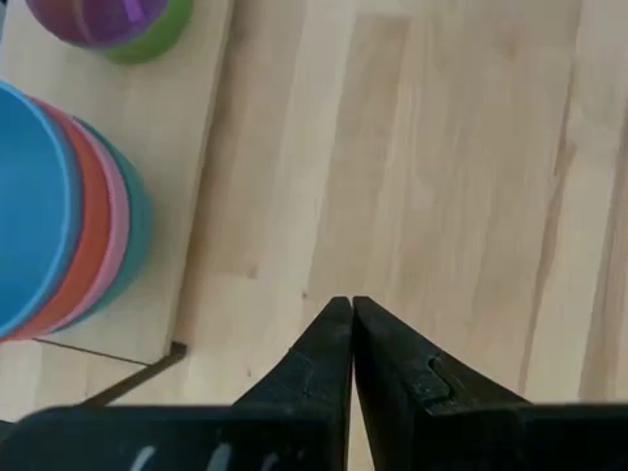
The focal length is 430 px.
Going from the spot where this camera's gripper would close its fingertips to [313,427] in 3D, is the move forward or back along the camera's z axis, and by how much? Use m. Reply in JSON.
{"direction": "back", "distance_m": 0.076}

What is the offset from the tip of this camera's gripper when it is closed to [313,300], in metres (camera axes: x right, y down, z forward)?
(-0.011, 0.036, 0.259)

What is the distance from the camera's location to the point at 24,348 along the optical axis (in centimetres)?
39.8

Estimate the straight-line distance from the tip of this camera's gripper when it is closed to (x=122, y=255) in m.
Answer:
0.200

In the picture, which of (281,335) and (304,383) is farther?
(281,335)

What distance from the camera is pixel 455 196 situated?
0.359 metres

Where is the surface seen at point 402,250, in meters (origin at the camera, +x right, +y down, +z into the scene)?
(0.076, 0.013, 0.362)

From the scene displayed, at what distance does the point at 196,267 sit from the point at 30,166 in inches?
5.91

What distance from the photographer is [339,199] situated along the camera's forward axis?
1.214 ft

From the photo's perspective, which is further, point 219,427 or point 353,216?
point 353,216

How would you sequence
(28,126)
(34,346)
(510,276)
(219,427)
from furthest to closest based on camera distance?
(34,346)
(510,276)
(28,126)
(219,427)

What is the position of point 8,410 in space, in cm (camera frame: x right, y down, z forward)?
(-28.9, 16.6, 39.7)

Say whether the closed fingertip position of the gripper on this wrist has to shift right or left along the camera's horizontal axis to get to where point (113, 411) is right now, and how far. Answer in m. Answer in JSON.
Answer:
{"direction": "left", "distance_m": 0.027}

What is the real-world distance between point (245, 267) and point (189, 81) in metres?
0.161

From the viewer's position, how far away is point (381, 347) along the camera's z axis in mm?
73

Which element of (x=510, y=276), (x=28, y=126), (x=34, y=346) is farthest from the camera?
(x=34, y=346)

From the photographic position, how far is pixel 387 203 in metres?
0.365

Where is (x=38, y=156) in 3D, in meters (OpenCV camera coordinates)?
(-0.180, -0.052, 0.276)

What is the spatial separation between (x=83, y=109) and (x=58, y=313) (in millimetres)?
196

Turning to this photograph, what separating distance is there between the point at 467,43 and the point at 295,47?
0.151 metres

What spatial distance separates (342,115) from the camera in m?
0.373

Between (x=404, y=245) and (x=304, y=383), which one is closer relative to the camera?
(x=304, y=383)

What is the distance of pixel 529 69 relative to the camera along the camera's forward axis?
1.173 ft

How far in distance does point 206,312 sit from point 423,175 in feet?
0.738

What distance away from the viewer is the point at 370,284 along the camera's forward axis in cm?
36.4

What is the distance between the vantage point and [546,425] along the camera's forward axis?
0.034 metres

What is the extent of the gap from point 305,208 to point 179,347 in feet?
0.548
